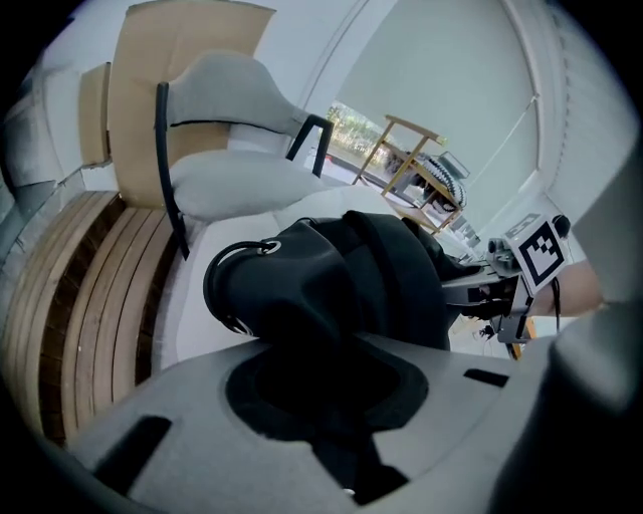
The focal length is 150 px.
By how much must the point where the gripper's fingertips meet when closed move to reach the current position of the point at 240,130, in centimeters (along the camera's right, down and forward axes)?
(-33.2, -57.5, 36.2)

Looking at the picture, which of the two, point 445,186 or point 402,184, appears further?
point 402,184

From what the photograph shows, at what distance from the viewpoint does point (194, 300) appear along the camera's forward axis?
0.530 ft

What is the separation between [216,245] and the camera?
216 mm

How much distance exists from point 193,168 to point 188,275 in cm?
26.1

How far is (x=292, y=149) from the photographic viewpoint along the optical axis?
527 mm

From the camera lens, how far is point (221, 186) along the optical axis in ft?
0.846

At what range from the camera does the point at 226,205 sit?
24.9 cm

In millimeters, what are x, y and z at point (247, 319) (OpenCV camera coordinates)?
(-42, 37, 79)

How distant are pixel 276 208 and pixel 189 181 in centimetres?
19.5

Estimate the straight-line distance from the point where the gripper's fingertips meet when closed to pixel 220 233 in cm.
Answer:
23.4

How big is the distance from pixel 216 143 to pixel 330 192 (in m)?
0.539

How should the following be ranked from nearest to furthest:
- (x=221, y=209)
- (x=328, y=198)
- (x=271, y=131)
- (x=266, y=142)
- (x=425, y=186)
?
(x=221, y=209) < (x=328, y=198) < (x=271, y=131) < (x=266, y=142) < (x=425, y=186)

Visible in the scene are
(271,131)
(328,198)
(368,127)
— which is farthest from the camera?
(368,127)

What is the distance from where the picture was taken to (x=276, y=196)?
315 millimetres

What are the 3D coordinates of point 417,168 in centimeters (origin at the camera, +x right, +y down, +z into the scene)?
(38.5, -35.0, 48.7)

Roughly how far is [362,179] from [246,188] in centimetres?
63.0

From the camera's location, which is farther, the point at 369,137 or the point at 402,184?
the point at 402,184

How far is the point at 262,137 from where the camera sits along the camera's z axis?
1.701 ft

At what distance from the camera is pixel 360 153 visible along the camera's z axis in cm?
91.5

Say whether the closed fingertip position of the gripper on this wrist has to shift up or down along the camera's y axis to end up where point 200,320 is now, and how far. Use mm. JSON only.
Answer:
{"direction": "down", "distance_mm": 27}

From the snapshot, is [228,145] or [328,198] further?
[228,145]

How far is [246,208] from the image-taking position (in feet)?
0.895

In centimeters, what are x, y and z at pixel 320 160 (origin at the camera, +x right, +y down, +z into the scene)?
(0.5, -35.1, 49.5)

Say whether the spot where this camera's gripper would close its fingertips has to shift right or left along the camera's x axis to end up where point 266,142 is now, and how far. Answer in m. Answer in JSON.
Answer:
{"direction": "left", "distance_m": 0.236}

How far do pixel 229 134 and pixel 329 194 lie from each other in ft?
1.704

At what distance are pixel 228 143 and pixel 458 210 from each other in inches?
49.40
